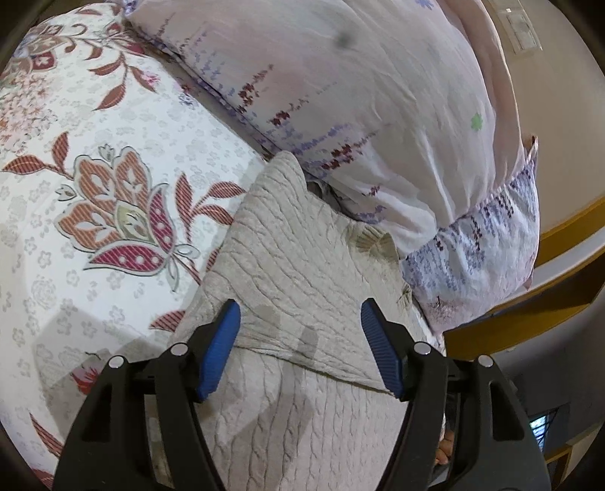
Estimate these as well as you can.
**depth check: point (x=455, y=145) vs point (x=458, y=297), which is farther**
Point (x=458, y=297) is further away.

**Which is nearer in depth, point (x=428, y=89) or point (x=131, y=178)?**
Should be point (x=131, y=178).

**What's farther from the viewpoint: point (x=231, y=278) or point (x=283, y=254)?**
That would be point (x=283, y=254).

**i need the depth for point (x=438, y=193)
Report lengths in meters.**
The depth is 0.247 m.

